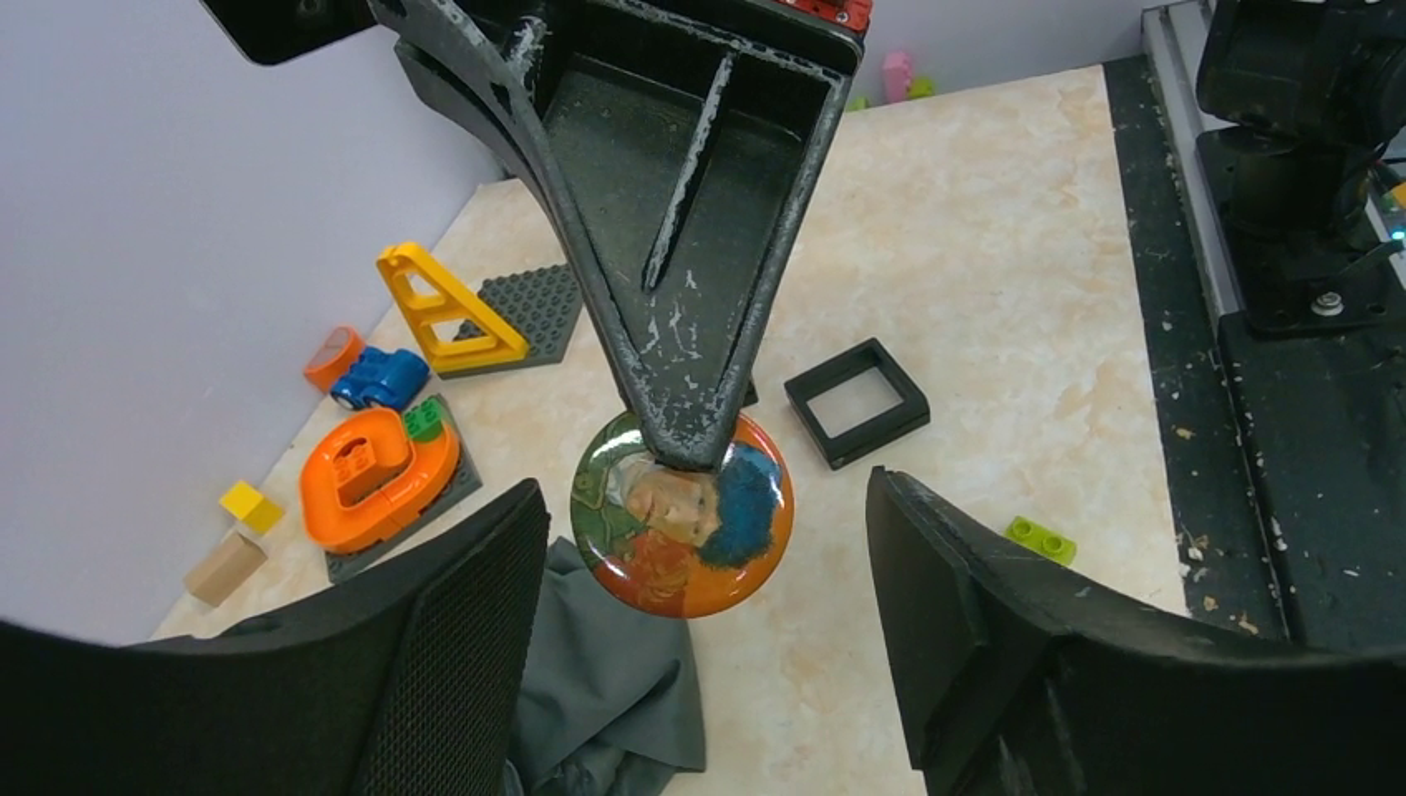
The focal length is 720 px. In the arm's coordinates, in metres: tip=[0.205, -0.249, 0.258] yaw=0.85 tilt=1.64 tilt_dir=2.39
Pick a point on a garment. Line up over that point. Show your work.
Garment: pixel (607, 728)
Going straight down, the gripper lands at: (714, 491)
Error right in the picture ≈ -0.136 m
Error up in the picture ≈ 0.037 m (measured in the arm's xy plane; from this camera angle, the point appears below the landing spot)
Picture right, in the arm's axes = (cos(yaw), sin(yaw)) = (cos(0.85), sin(0.85)) = (0.660, 0.751)
Picture up, in the arm's axes = (-sin(yaw), cos(yaw)) = (-0.751, 0.660)
Move = error right * picture right + error up * picture up = -0.136 * (0.660, 0.751) + 0.037 * (-0.751, 0.660) = (-0.118, -0.078) m
Goal = tip + move = (0.205, -0.249) + (-0.118, -0.078) = (0.087, -0.327) m
Distance to move = sqrt((-0.118)^2 + (-0.078)^2) = 0.141 m
Lined up before the move (within 0.02 m)? 0.141 >= 0.02, so no
